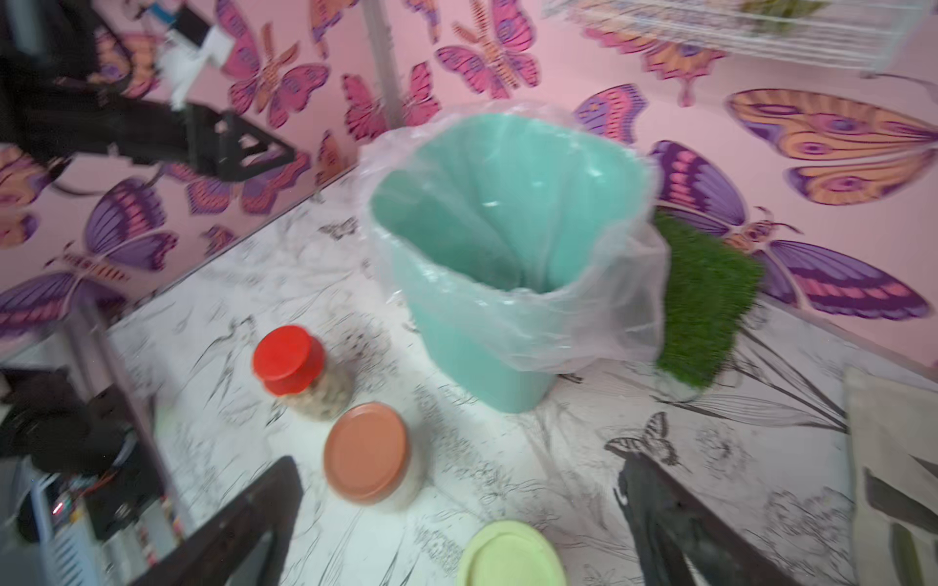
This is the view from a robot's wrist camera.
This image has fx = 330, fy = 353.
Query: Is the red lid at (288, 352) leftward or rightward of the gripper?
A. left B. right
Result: A.
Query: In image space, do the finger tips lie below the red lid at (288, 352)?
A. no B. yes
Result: B.
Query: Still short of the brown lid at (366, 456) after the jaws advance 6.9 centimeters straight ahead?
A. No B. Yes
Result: B.
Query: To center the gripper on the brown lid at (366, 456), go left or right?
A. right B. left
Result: B.
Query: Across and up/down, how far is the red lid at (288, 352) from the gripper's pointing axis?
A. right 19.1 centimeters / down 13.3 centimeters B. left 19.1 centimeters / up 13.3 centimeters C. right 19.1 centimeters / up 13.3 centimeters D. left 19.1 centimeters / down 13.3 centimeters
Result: D.
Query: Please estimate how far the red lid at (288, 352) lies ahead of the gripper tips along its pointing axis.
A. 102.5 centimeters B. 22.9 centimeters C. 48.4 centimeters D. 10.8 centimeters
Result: B.
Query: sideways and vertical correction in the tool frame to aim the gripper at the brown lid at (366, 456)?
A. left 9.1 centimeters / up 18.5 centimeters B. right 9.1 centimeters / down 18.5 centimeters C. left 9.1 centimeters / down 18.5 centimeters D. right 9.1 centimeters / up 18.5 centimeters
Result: C.
